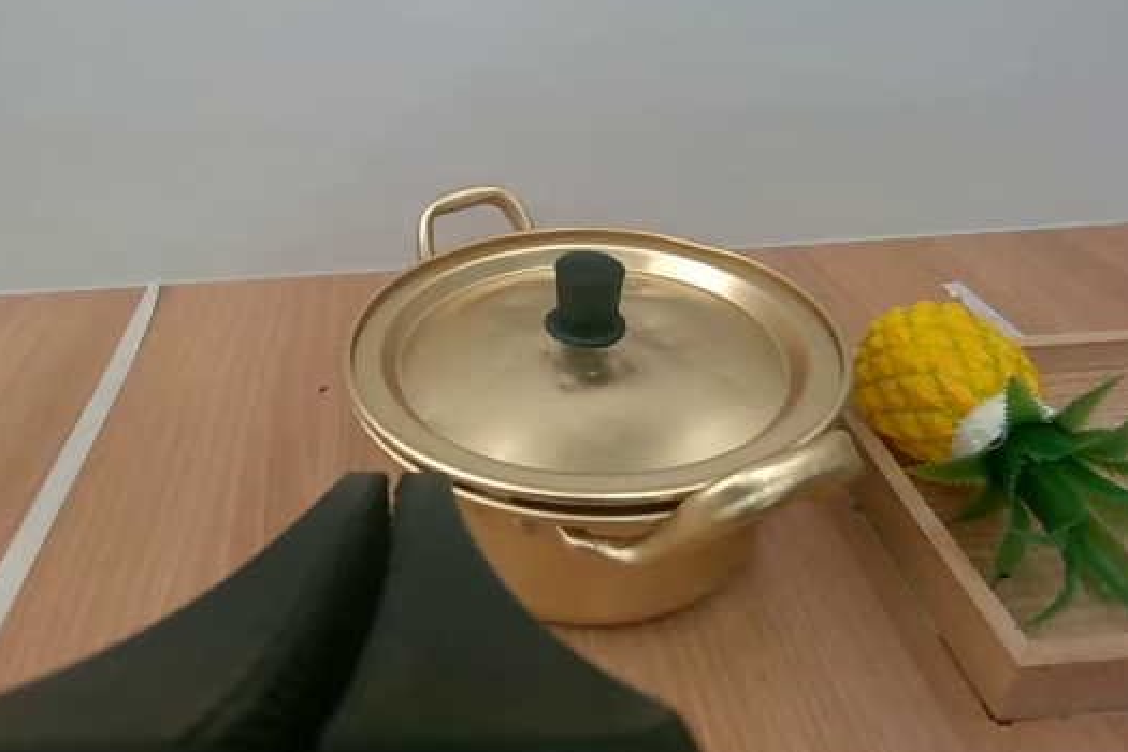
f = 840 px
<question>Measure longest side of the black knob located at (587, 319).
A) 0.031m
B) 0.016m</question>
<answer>A) 0.031m</answer>
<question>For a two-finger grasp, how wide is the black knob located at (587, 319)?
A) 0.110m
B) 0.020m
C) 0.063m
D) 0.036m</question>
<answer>B) 0.020m</answer>
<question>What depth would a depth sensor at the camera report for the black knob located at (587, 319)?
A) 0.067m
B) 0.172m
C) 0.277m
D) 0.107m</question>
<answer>C) 0.277m</answer>
